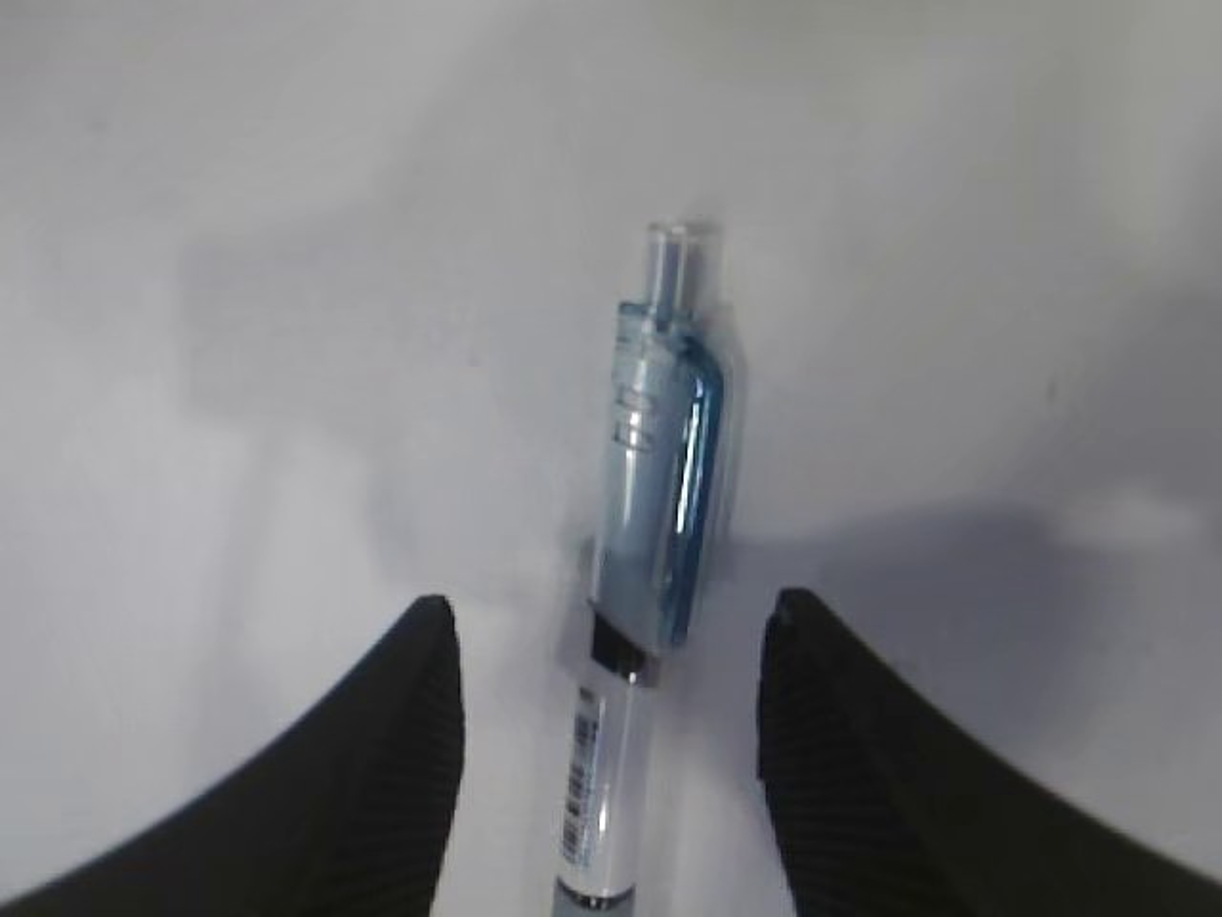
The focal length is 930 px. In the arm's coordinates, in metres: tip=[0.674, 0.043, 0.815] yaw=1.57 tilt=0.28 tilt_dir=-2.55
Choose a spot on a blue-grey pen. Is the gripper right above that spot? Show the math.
Blue-grey pen: pixel (669, 390)
Spot straight below the gripper: (614, 592)
Gap right in the picture ≈ 0.008 m
Gap up in the picture ≈ 0.028 m
Picture right, in the arm's axes = (cos(yaw), sin(yaw)) = (cos(1.57), sin(1.57)) = (0.001, 1.000)
Picture up, in the arm's axes = (-sin(yaw), cos(yaw)) = (-1.000, 0.001)
Move = gap right * picture right + gap up * picture up = 0.008 * (0.001, 1.000) + 0.028 * (-1.000, 0.001) = (-0.028, 0.008) m
Target = tip + move = (0.674, 0.043) + (-0.028, 0.008) = (0.646, 0.051) m
Distance to move = sqrt((-0.028)^2 + 0.008^2) = 0.029 m
Lined up (within 0.02 m)? 0.029 >= 0.02, so no
